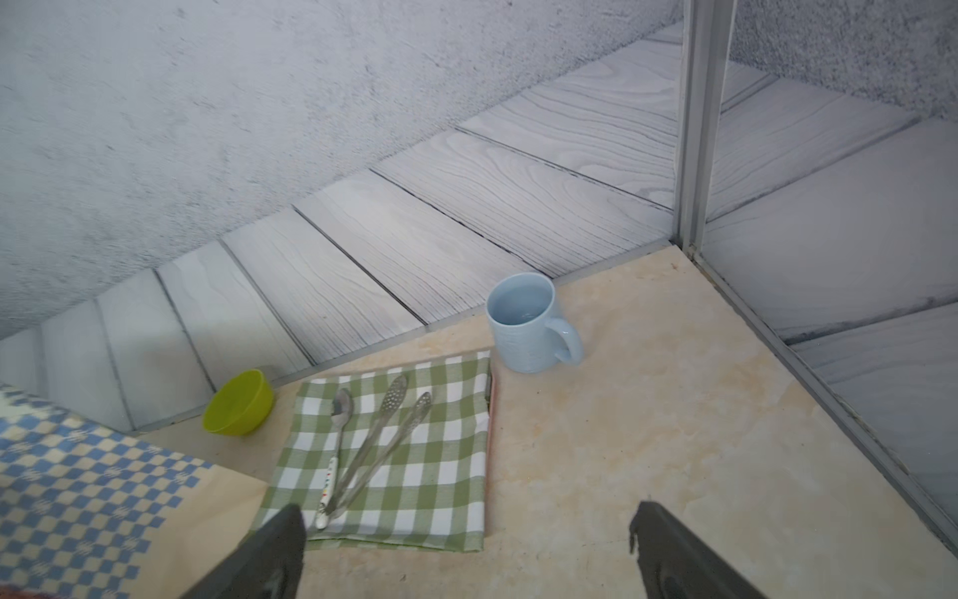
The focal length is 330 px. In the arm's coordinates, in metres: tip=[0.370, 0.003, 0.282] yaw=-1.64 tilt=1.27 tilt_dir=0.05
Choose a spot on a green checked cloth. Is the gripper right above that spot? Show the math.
Green checked cloth: at (414, 467)
Spot straight below the gripper: below the picture
Offset right in the picture ≈ -0.171 m
Offset up in the picture ≈ 0.130 m
Picture right, in the arm's axes = (cos(yaw), sin(yaw)) = (cos(-1.64), sin(-1.64)) = (-0.069, -0.998)
Picture up, in the arm's axes = (-sin(yaw), cos(yaw)) = (0.998, -0.069)
Move = offset right × picture right + offset up × picture up = -0.171 × (-0.069, -0.998) + 0.130 × (0.998, -0.069) = (0.142, 0.162) m
Target = tip + move = (0.370, 0.003) + (0.142, 0.162) = (0.512, 0.165) m
Length of the move = √(0.142² + 0.162²) = 0.215 m
Lined up (within 0.02 m)? 0.215 ≥ 0.02, so no
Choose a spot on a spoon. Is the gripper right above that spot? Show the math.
Spoon: at (344, 405)
Spot straight below the gripper: below the picture
Offset right in the picture ≈ -0.297 m
Offset up in the picture ≈ 0.229 m
Picture right, in the arm's axes = (cos(yaw), sin(yaw)) = (cos(-1.64), sin(-1.64)) = (-0.069, -0.998)
Picture up, in the arm's axes = (-sin(yaw), cos(yaw)) = (0.998, -0.069)
Move = offset right × picture right + offset up × picture up = -0.297 × (-0.069, -0.998) + 0.229 × (0.998, -0.069) = (0.249, 0.281) m
Target = tip + move = (0.370, 0.003) + (0.249, 0.281) = (0.619, 0.284) m
Length of the move = √(0.249² + 0.281²) = 0.375 m
Lined up (within 0.02 m)? 0.375 ≥ 0.02, so no
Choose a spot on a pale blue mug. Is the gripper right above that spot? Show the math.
Pale blue mug: at (529, 327)
Spot straight below the gripper: below the picture
Offset right in the picture ≈ -0.004 m
Offset up in the picture ≈ 0.224 m
Picture right, in the arm's axes = (cos(yaw), sin(yaw)) = (cos(-1.64), sin(-1.64)) = (-0.069, -0.998)
Picture up, in the arm's axes = (-sin(yaw), cos(yaw)) = (0.998, -0.069)
Move = offset right × picture right + offset up × picture up = -0.004 × (-0.069, -0.998) + 0.224 × (0.998, -0.069) = (0.224, -0.011) m
Target = tip + move = (0.370, 0.003) + (0.224, -0.011) = (0.594, -0.008) m
Length of the move = √(0.224² + (-0.011)²) = 0.224 m
Lined up (within 0.02 m)? 0.224 ≥ 0.02, so no
